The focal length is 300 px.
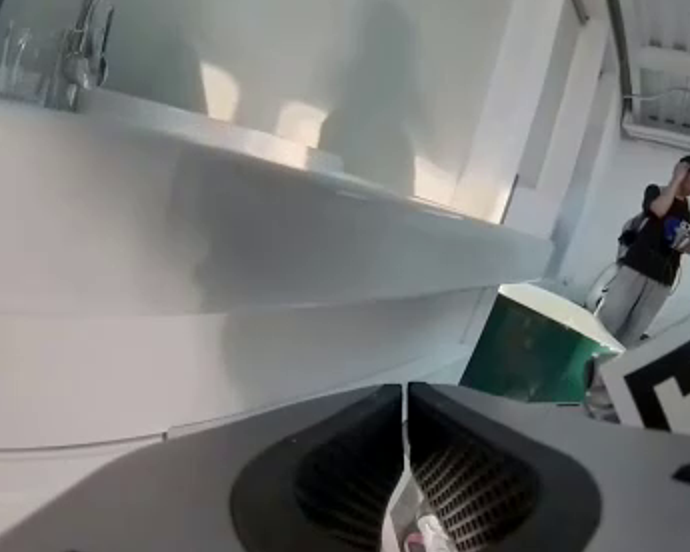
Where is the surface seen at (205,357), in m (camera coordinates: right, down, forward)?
(-0.062, 0.036, 0.131)

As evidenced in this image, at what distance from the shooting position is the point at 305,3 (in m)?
0.544

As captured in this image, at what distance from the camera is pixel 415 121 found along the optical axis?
2.927ft

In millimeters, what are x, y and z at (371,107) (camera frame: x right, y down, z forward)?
(62, -481, 779)

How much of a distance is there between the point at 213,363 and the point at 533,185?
2.117 m

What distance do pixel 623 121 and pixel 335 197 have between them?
405.4 centimetres

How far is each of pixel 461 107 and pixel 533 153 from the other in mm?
890

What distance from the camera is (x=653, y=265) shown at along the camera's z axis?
38.70 inches

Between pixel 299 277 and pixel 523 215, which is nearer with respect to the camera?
pixel 299 277

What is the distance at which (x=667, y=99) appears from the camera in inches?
65.92

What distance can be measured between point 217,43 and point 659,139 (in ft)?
13.441

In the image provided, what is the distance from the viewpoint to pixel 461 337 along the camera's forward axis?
0.307 m

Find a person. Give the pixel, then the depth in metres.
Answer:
(665, 253), 0.935 metres

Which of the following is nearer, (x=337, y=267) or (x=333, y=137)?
(x=337, y=267)

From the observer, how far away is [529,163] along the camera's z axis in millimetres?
1545

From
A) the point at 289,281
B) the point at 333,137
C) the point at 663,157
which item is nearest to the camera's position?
the point at 289,281

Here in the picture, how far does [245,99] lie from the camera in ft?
1.949

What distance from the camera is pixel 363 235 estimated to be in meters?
0.103
